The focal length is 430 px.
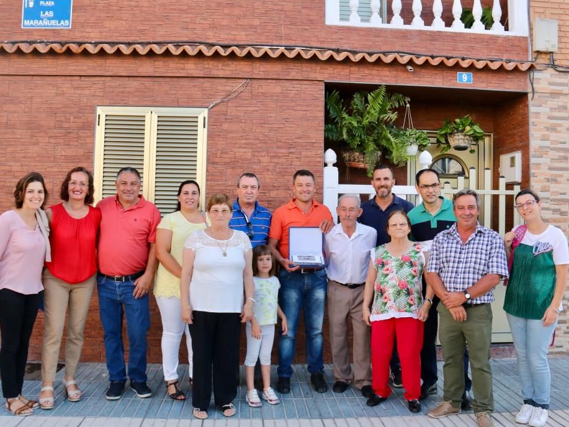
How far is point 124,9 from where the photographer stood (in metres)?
5.58

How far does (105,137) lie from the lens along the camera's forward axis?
5438 millimetres

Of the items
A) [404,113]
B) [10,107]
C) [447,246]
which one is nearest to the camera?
[447,246]

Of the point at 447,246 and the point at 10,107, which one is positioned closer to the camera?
the point at 447,246

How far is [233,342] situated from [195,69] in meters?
3.45

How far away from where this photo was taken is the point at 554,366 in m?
5.24

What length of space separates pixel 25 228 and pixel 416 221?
3.64 metres

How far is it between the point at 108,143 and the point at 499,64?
16.9 feet

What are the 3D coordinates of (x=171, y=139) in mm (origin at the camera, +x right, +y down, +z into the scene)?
(-1430, -931, 5482)

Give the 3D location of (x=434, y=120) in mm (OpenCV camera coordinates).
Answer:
(2311, -1443, 6668)

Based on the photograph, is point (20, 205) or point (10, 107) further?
point (10, 107)

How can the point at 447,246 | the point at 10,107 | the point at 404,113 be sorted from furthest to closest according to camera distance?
1. the point at 404,113
2. the point at 10,107
3. the point at 447,246

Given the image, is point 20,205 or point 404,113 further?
point 404,113

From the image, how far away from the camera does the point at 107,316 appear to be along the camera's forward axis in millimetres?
4185

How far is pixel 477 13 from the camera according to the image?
594 cm

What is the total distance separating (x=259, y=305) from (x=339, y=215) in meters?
1.18

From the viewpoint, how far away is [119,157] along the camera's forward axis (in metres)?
5.47

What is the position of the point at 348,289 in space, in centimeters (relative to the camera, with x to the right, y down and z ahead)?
(64, 77, 436)

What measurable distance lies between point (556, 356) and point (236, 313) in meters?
4.43

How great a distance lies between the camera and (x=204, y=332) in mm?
3684

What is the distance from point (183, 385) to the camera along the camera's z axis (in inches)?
178

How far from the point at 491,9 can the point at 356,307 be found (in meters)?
5.11

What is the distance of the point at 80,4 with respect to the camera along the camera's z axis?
5.59 m
